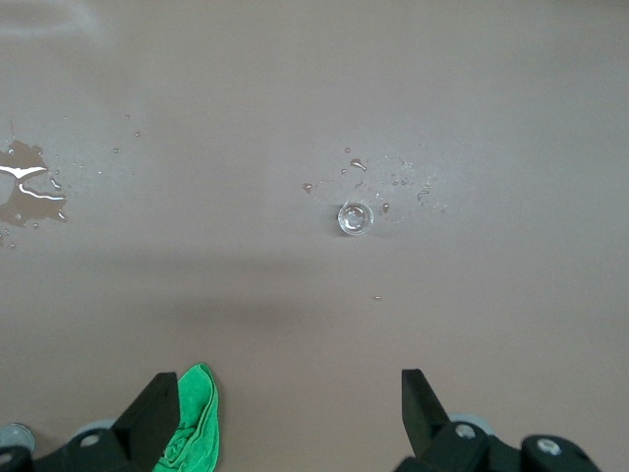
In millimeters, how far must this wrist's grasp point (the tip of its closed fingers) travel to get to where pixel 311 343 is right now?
477

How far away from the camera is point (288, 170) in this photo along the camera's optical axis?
2.004ft

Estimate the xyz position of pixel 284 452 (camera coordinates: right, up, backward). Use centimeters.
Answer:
(-5.5, -36.5, -64.1)

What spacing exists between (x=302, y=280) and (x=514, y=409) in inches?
16.18

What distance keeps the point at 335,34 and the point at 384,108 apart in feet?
0.456

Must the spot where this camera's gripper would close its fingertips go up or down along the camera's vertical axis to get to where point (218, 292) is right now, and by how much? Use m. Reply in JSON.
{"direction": "down", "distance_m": 0.031}

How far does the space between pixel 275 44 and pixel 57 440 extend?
2.498ft

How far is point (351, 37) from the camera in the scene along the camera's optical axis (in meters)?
0.594

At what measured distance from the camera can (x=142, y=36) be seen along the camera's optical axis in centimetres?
60.4

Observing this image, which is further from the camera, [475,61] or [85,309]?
[85,309]

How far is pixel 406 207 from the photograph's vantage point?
1.996 ft

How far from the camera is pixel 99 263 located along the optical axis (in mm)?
631

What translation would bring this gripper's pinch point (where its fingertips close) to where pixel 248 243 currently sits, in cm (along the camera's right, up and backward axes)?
(-10.1, 5.0, -45.6)

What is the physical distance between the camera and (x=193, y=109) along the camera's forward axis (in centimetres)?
60.9

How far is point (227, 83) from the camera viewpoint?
23.81 inches

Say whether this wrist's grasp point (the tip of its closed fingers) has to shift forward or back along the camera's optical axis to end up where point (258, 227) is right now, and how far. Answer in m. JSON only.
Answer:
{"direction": "forward", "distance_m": 0.454}

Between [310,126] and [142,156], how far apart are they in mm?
278

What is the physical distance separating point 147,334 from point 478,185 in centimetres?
59.4

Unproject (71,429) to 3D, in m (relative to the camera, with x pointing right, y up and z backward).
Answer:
(-0.424, -0.331, -0.651)

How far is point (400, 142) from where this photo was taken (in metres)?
0.602

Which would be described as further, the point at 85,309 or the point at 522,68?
the point at 85,309

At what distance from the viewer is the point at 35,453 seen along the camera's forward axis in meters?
0.653

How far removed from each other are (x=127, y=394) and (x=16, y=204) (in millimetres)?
370

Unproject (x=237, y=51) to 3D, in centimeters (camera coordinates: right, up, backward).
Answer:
(-12.6, 29.6, -60.1)

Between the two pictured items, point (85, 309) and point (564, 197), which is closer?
point (564, 197)
